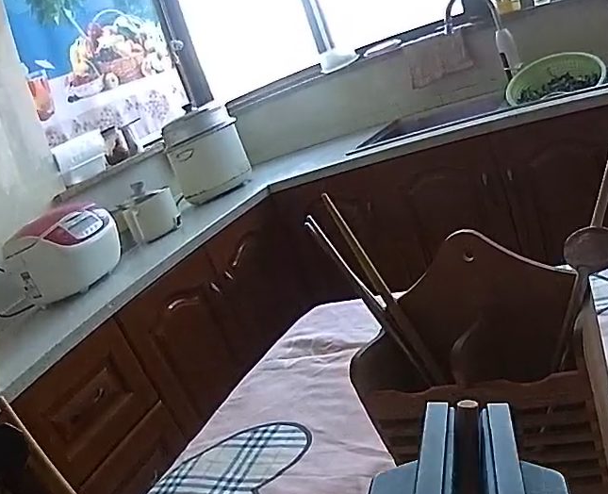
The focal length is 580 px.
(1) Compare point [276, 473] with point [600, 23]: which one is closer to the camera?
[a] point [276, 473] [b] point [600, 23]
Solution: a
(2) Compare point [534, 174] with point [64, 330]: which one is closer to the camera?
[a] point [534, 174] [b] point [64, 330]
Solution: b
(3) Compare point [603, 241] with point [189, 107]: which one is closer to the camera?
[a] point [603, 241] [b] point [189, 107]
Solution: a
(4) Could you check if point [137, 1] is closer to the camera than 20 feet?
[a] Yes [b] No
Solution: a
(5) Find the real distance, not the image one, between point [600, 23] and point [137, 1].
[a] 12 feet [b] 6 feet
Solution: b
